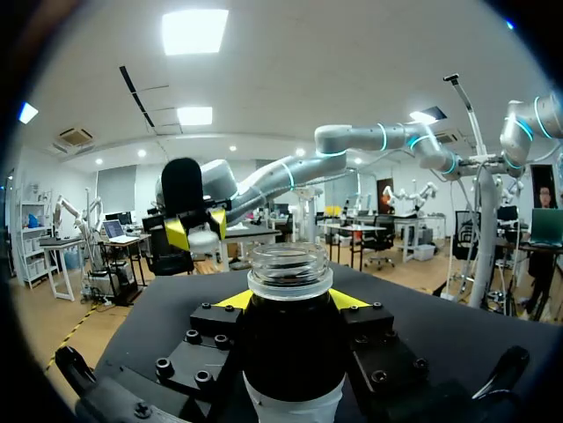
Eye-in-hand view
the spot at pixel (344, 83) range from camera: 159 cm
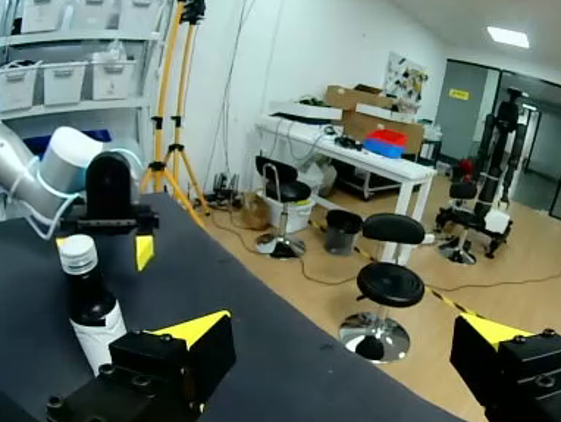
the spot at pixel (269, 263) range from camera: 195 cm
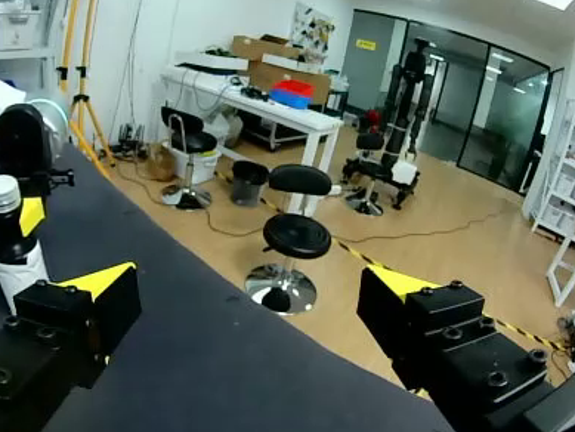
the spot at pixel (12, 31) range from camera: 92 cm
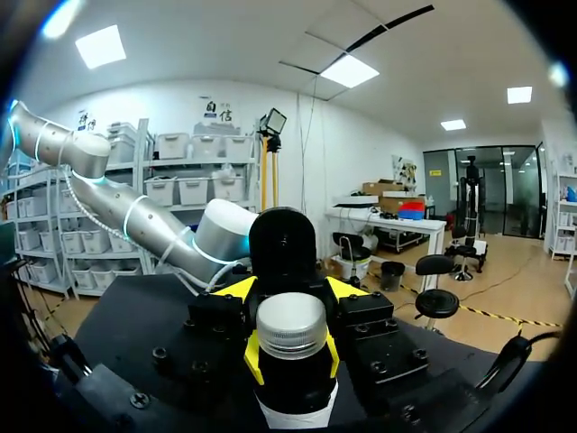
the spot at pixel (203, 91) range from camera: 177 cm
